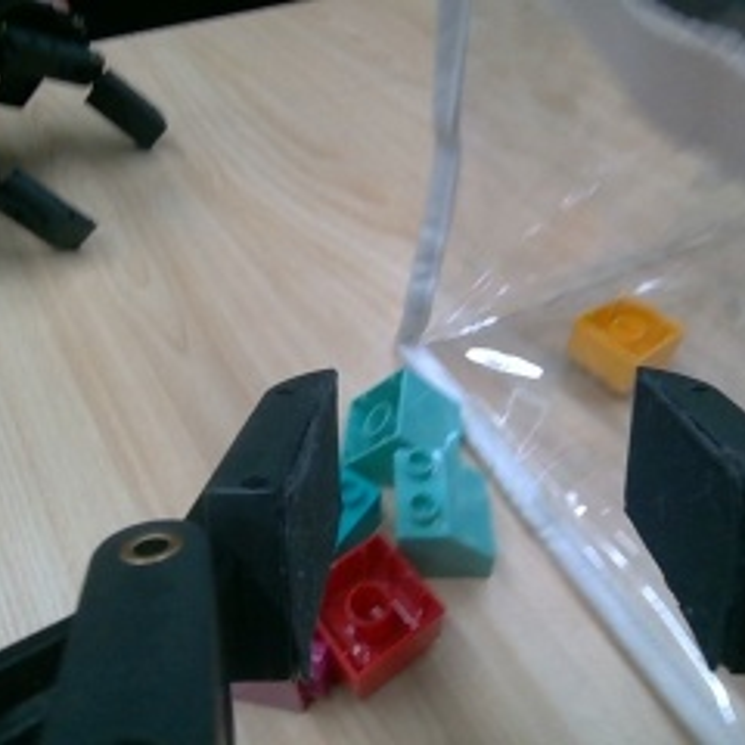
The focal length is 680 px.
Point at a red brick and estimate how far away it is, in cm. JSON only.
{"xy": [377, 609], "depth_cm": 19.7}
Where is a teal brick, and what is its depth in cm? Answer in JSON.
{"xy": [448, 507], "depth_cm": 20.5}
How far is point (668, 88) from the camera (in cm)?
12.9
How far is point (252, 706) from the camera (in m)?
0.192
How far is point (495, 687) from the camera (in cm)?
19.9
